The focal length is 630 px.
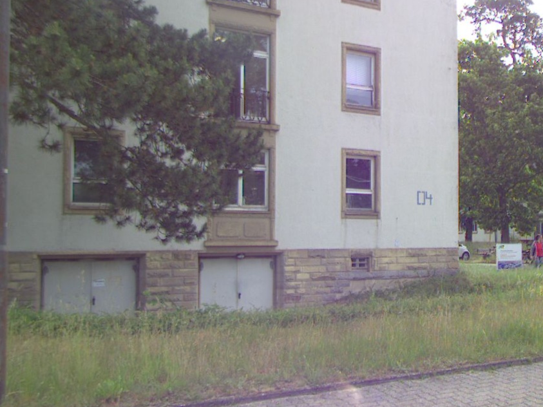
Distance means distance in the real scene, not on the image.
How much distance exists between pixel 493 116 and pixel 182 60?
84.9 feet

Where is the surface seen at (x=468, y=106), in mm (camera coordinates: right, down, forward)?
(11744, -5569, 36615)

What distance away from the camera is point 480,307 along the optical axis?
1001 centimetres

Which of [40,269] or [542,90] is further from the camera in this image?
[542,90]

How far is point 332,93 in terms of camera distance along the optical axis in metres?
21.0

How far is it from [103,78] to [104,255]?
10497 millimetres

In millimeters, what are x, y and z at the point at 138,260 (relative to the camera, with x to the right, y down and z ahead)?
(-3660, 1558, 18668)

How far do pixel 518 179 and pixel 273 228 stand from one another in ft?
77.3

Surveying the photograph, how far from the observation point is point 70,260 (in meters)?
18.3

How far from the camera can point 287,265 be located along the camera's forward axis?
20.2m

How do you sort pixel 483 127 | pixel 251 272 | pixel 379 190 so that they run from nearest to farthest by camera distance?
pixel 251 272 → pixel 379 190 → pixel 483 127

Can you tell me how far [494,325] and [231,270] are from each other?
12.9 m

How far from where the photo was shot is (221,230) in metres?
19.4

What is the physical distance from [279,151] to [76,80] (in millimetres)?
12535

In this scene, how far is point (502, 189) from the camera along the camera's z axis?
3530 cm

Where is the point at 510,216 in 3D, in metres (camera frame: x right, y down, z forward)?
(13.83, 0.68, 35.24)

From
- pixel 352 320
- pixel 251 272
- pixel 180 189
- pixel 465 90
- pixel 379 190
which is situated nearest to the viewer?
pixel 352 320

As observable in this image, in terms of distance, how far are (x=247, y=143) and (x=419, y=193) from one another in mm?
9854

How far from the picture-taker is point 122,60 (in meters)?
8.66

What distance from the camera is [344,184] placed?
70.0 feet

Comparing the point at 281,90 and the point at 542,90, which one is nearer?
the point at 281,90

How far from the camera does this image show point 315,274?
20.6 metres

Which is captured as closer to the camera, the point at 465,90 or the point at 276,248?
the point at 276,248
